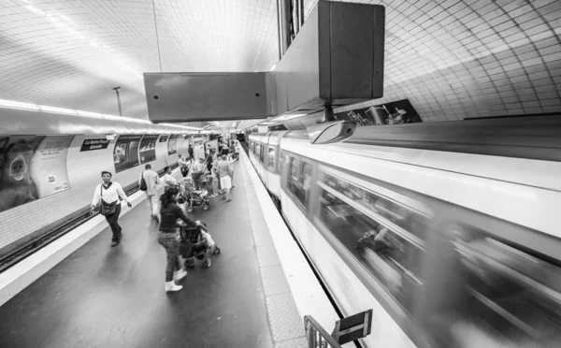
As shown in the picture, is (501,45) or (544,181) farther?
(501,45)

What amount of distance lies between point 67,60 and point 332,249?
9824mm

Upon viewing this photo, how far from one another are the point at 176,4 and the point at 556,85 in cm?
689

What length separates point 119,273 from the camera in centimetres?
375

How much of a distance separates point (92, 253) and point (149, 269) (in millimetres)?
1589

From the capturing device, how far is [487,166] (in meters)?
1.04

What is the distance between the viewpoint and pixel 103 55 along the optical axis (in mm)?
7262

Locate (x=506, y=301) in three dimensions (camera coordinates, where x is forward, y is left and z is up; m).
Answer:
(0.96, -0.95, -0.54)

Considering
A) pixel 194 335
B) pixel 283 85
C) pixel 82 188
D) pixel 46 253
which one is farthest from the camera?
pixel 82 188

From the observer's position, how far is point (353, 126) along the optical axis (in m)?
1.19

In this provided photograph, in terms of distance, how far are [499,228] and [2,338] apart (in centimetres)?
477

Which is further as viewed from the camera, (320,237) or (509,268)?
(320,237)

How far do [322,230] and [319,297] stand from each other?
759mm

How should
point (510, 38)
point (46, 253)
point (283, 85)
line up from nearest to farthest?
1. point (283, 85)
2. point (510, 38)
3. point (46, 253)

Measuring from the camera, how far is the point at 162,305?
9.91 feet

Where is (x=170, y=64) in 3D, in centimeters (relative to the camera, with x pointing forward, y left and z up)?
(805, 387, 387)

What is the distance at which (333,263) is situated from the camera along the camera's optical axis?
2.60m

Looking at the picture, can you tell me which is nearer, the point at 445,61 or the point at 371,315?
the point at 371,315

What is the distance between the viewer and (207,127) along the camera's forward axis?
887 inches

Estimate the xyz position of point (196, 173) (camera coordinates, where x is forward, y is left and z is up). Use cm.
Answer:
(748, 273, 2)

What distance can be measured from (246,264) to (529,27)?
532 cm

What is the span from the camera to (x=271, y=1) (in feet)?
14.4

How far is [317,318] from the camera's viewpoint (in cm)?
238
